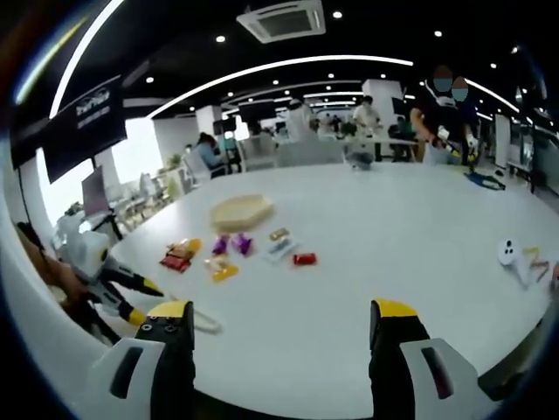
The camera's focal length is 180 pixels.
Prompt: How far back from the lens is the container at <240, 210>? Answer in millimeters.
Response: 599 mm.

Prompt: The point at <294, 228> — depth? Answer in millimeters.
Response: Looks like 455 mm.

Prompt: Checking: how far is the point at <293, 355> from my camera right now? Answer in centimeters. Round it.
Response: It's 18 cm away.

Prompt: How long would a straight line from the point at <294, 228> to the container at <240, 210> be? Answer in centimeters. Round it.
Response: Approximately 23 cm.

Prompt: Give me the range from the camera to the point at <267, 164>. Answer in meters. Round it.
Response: That's 2.27 m.

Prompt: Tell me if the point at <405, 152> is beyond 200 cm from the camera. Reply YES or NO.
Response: YES.

